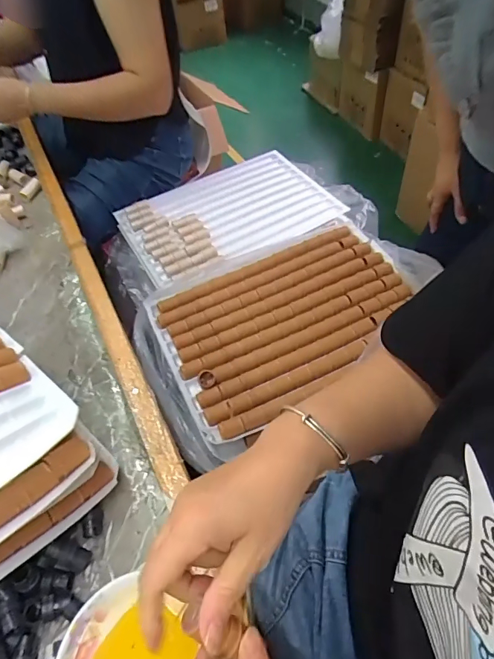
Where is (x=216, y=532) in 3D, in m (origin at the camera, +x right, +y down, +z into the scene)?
(-0.018, 0.121, 0.249)

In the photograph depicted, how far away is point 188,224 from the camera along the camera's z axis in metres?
0.917

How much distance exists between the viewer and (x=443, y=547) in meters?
0.234

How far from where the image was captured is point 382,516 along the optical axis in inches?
14.81

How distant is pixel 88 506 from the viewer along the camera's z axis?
40.5 cm

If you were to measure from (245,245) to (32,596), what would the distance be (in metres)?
0.692

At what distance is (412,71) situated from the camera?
1.750m

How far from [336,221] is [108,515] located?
0.747 m

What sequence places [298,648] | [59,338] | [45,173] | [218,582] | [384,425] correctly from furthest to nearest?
1. [45,173]
2. [59,338]
3. [298,648]
4. [384,425]
5. [218,582]

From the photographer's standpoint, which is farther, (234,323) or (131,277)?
(131,277)

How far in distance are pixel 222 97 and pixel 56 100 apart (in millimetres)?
974

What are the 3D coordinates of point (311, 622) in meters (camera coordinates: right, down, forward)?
(0.064, 0.291, 0.413)

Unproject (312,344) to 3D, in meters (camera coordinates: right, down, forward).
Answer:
(0.105, 0.023, 0.672)

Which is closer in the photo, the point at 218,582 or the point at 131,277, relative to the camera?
the point at 218,582

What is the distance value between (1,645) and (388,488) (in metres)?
0.348

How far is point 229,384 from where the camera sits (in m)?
0.623

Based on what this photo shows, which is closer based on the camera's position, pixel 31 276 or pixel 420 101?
pixel 31 276

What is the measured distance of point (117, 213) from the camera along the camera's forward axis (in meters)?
0.977

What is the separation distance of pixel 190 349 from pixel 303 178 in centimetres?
58.3

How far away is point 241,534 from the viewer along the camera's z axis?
253 millimetres

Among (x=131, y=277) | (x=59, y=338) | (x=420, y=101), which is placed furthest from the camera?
(x=420, y=101)

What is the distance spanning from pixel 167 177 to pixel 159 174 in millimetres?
29

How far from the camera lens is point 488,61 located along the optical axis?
348mm
